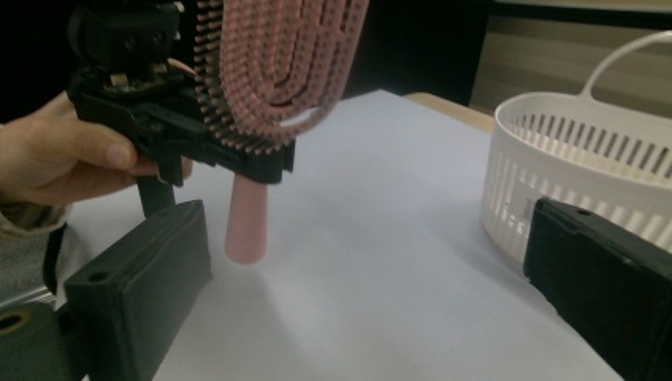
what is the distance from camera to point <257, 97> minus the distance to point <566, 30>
-1118 millimetres
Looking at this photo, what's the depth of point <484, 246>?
286 millimetres
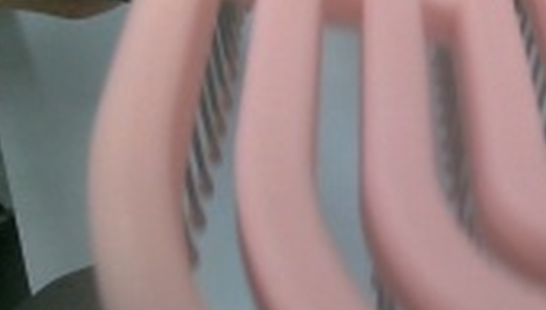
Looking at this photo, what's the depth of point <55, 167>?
279 millimetres
